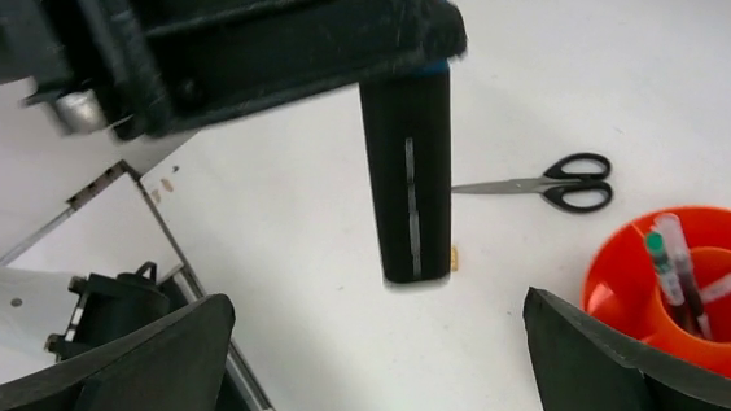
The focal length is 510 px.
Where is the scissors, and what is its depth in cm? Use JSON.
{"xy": [557, 182], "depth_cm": 48.6}
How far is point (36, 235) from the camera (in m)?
0.659
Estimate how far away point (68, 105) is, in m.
0.112
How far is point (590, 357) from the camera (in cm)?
9.9
